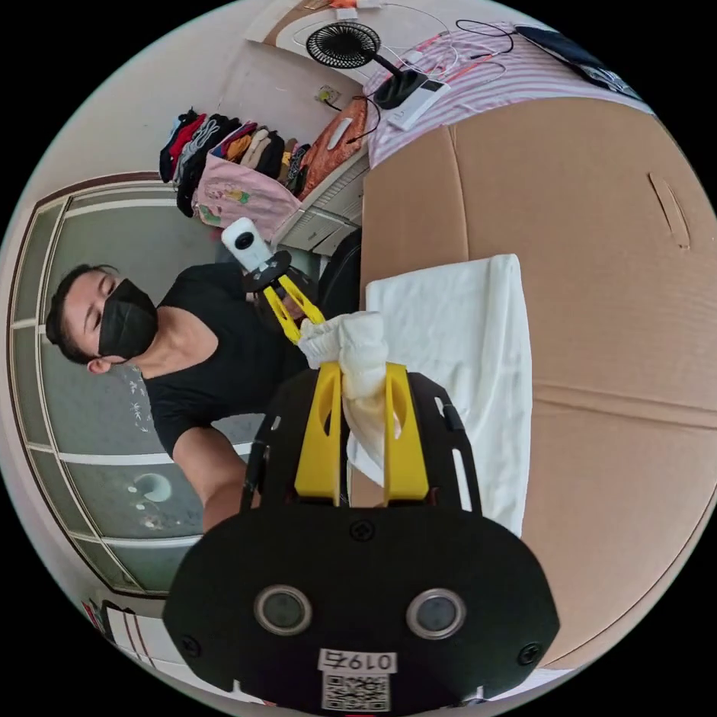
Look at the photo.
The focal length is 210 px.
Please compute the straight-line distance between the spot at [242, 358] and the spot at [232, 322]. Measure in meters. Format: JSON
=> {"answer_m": 0.132}
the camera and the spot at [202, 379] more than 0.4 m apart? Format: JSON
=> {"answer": true}
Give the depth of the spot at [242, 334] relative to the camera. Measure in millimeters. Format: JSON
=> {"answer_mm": 695}
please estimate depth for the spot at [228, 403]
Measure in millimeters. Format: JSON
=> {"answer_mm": 656}
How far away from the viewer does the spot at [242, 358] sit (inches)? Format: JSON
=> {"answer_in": 27.2}
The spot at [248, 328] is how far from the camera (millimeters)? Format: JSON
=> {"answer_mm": 710}
